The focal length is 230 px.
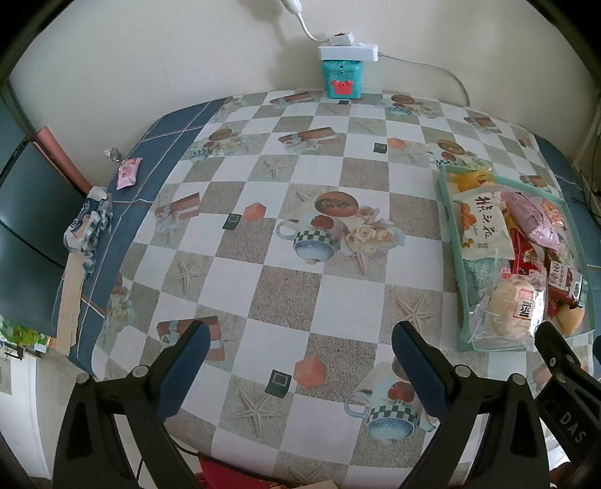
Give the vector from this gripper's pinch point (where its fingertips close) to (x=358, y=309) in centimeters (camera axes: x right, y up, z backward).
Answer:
(5.8, -1.5, -8.8)

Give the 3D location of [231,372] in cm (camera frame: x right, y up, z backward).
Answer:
(-6.9, -11.5, -20.7)

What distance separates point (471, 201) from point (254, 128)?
1.262 ft

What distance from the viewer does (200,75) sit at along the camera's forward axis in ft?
1.427

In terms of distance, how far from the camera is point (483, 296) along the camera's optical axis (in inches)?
6.82

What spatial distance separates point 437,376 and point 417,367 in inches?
0.61

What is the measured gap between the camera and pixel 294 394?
0.620 feet

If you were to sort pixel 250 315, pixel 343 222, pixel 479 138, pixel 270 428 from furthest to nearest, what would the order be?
pixel 479 138 > pixel 343 222 > pixel 250 315 > pixel 270 428

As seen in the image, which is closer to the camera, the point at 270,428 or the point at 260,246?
the point at 270,428

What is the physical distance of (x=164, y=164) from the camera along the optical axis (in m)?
0.398

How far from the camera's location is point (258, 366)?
207 millimetres

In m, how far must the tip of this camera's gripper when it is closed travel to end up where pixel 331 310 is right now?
0.099

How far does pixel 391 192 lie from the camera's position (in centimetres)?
27.3

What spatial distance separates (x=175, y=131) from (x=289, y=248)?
0.483 m

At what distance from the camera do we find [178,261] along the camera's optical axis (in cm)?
27.9

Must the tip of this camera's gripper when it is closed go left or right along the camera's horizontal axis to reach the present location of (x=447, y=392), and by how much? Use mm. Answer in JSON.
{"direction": "right", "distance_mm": 50}

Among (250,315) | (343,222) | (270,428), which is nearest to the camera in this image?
(270,428)

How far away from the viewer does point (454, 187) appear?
0.244 meters

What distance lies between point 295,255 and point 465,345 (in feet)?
0.687

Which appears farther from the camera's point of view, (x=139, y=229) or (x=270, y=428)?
(x=139, y=229)

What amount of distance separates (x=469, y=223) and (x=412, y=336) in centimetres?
18.2

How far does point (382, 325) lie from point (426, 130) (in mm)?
348

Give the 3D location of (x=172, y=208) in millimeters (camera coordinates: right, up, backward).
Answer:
(-205, 80, -328)

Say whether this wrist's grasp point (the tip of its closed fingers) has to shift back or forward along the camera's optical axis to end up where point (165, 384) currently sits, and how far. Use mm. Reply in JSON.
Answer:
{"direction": "back", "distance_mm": 70}

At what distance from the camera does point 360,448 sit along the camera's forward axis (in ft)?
0.503

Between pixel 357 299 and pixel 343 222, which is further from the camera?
pixel 343 222

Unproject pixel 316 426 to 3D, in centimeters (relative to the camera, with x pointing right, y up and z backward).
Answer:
(1.5, -15.4, -17.1)
